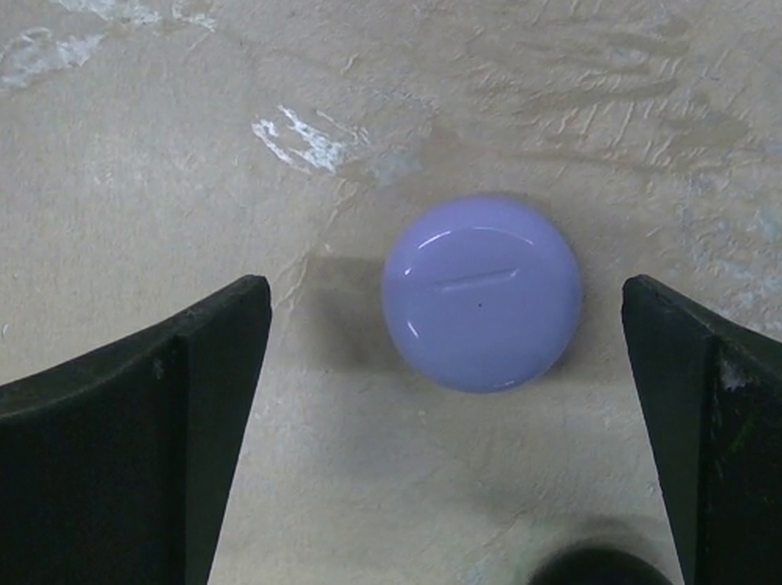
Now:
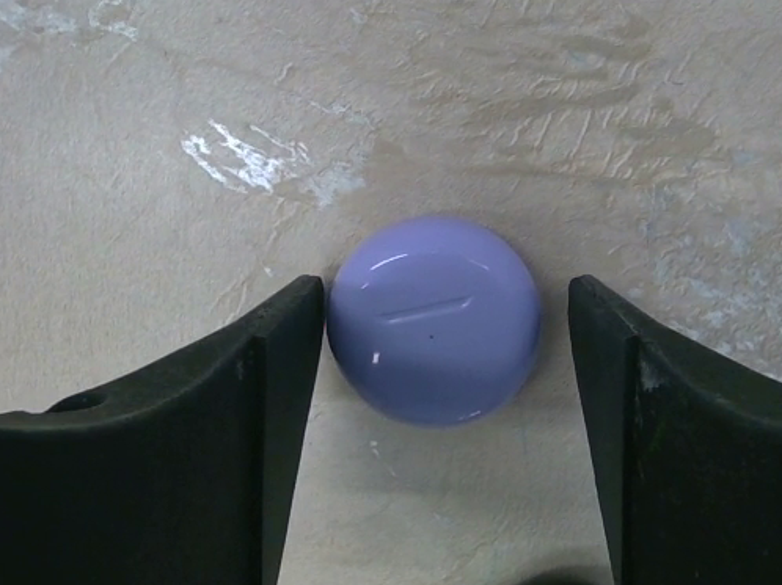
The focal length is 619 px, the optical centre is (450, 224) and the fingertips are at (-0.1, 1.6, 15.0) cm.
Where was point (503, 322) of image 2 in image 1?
[545, 293]
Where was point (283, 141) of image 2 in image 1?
[346, 126]
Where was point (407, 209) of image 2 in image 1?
[460, 191]
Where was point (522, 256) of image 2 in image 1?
[565, 236]
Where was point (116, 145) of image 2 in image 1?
[192, 127]
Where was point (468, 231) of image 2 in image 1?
[516, 210]
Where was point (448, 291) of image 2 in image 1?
[496, 263]
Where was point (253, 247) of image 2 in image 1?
[315, 224]
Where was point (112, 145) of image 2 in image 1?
[187, 127]
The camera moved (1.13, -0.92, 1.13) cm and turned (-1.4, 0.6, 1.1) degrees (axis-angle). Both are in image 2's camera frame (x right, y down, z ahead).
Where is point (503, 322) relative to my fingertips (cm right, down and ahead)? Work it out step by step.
Same point in image 1: (545, 293)
Lens distortion: small
Without the rotation = (545, 293) rotated by (1.4, -0.6, -1.1) degrees = (539, 276)
Parallax in y = 276 − 322 = -46 px
Pixels from centre = 276 − 224 = 52 px
Depth = (focal length × move down − pixels from centre × move ahead) / parallax = (619 × (-0.92) − 52 × 1.13) / (-46) = (-569.48 − 58.76) / (-46) = -628.24 / (-46) = 13.7 cm
Right of the camera = (x − centre x) × depth / focal length = (503 − 450) × 13.7 / 619 = 1.2 cm
Down from the camera = (y − centre y) × depth / focal length = (322 − 224) × 13.7 / 619 = 2.2 cm
Offset = (right, down, depth) − fingertips = (1.2, 2.2, 13.7) − (-0.1, 1.6, 15.0) = (1.3, 0.6, -1.3) cm
Between the fingers? yes
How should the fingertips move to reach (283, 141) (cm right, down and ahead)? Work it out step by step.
Same point in image 1: (346, 126)
Lens distortion: small
Without the rotation = (346, 126) rotated by (1.4, -0.6, -1.1) degrees = (337, 112)
Parallax in x = 337 − 283 = 54 px
Pixels from centre = 337 − 450 = -113 px
Depth = (focal length × move right − pixels from centre × move ahead) / parallax = (619 × 1.13 − (-113) × 1.13) / 54 = (699.47 − (-127.69)) / 54 = 827.16 / 54 = 15.3 cm
Right of the camera = (x − centre x) × depth / focal length = (283 − 450) × 15.3 / 619 = -4.1 cm
Down from the camera = (y − centre y) × depth / focal length = (141 − 224) × 15.3 / 619 = -2.1 cm
Offset = (right, down, depth) − fingertips = (-4.1, -2.1, 15.3) − (-0.1, 1.6, 15.0) = (-4.0, -3.7, 0.3) cm
Between the fingers? no
